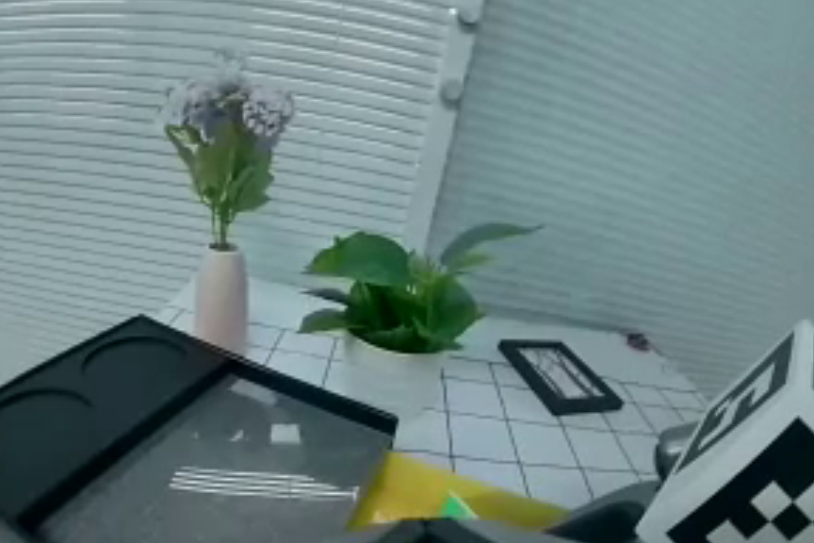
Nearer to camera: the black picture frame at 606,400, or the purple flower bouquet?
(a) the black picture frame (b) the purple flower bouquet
(b) the purple flower bouquet
